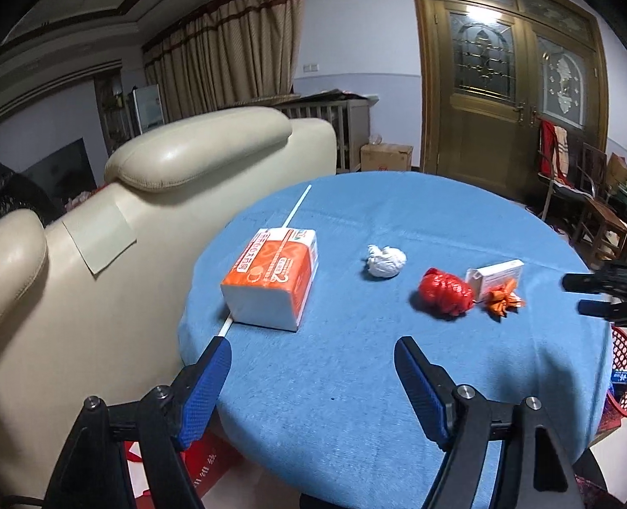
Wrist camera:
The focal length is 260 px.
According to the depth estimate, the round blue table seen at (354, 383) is 25 centimeters from the camera.
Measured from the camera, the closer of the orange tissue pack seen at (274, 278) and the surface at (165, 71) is the orange tissue pack seen at (274, 278).
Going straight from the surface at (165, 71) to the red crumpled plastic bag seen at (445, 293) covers 461 centimeters.
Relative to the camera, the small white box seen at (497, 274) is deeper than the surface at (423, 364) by 22 centimeters.
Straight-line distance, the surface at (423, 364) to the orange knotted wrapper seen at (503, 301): 32 centimeters.
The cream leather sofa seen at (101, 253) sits 33 centimeters from the camera.
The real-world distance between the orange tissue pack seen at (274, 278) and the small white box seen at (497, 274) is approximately 31 centimeters.
